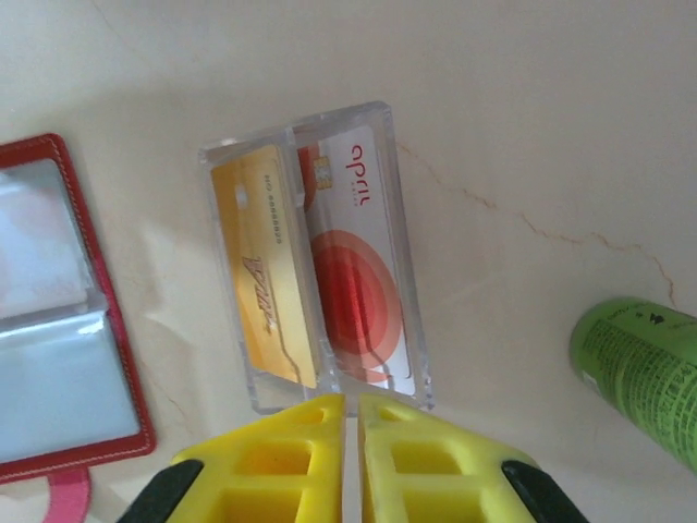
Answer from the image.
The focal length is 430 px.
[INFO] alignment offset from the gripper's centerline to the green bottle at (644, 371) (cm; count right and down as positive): [10.6, 3.2]
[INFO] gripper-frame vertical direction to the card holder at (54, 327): down
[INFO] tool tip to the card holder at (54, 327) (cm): 17.1
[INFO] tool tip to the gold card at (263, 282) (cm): 8.7
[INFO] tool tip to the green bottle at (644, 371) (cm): 12.2
